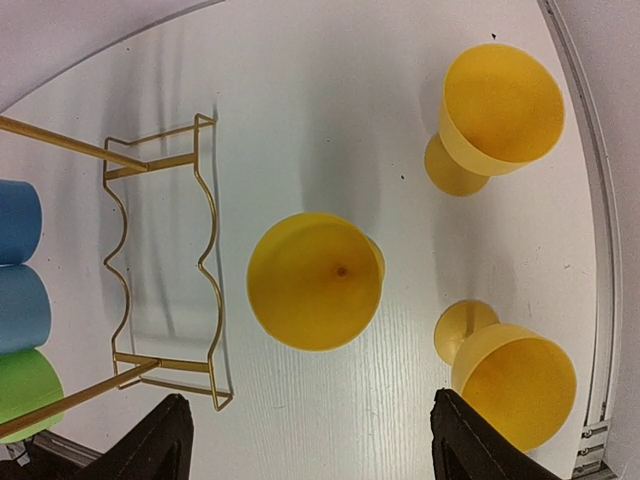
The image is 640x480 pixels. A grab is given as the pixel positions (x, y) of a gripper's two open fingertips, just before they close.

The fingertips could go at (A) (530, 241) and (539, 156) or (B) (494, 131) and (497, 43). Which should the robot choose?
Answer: B

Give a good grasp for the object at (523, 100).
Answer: [[440, 70], [492, 186]]

